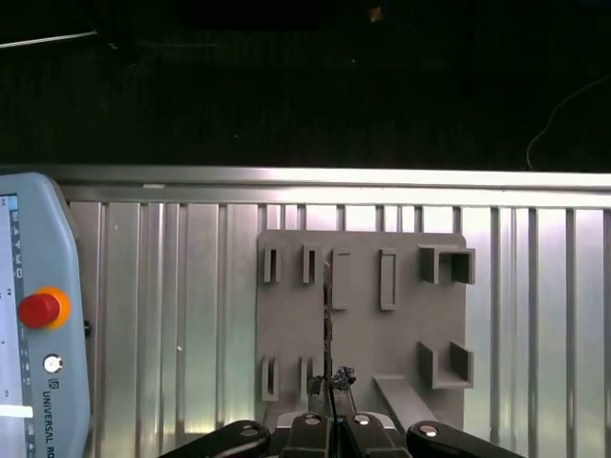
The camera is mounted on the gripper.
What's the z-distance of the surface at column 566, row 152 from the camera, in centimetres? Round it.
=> Depth: 121cm.
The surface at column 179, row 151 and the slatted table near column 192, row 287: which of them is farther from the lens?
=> I think the surface at column 179, row 151.
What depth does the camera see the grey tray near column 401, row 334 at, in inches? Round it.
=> It's roughly 15in from the lens.
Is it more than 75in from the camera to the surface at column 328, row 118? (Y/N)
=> N
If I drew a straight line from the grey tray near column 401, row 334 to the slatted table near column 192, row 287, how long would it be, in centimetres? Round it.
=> Around 21cm.
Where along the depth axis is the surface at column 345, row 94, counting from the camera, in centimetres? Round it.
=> It's about 119cm away.
